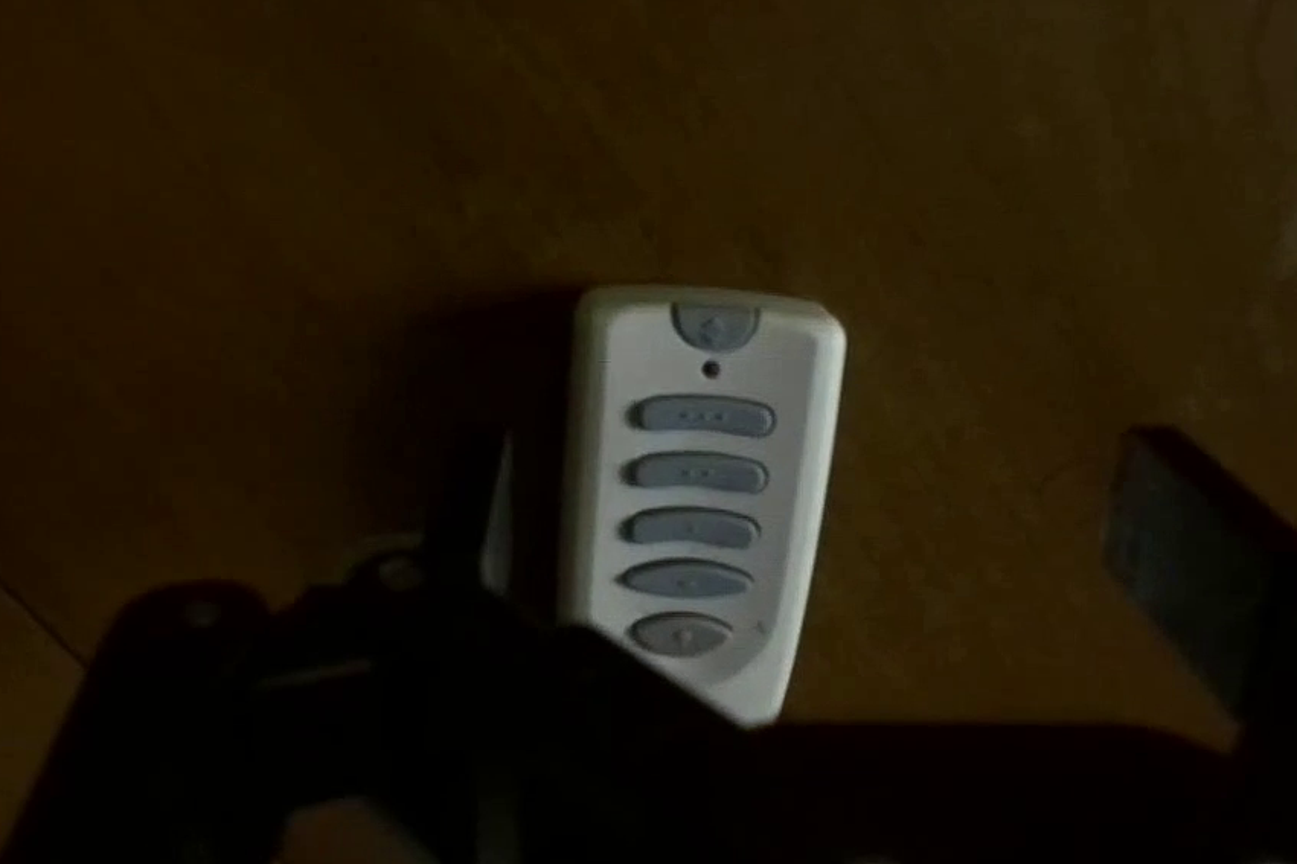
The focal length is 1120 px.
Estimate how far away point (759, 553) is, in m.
0.218
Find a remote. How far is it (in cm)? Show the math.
Position in the image: (697, 470)
Edge pixels: (564, 484), (821, 517)
Apparent size = √((821 − 564)² + (517 − 484)²) = 259 px
Physical size ≈ 5.1 cm
Distance from the camera = focal length × physical size / apparent size = 1120 × 5.1 / 259 = 22.1 cm
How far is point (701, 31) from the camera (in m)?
0.200
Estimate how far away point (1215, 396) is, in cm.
22.8
